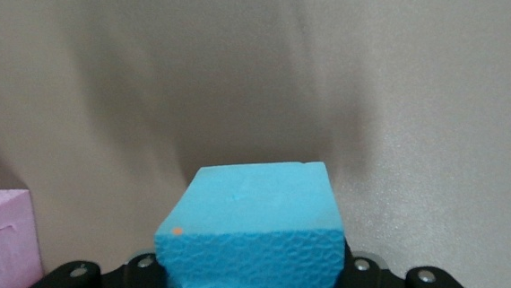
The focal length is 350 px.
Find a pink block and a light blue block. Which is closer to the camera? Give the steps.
Pink block: pixel (18, 262), depth ~ 19.0 cm
Light blue block: pixel (249, 244), depth ~ 10.5 cm
Comparison: 10.5 < 19.0
Answer: light blue block
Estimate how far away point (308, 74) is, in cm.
16.7
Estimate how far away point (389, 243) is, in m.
0.18
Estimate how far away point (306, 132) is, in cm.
17.2
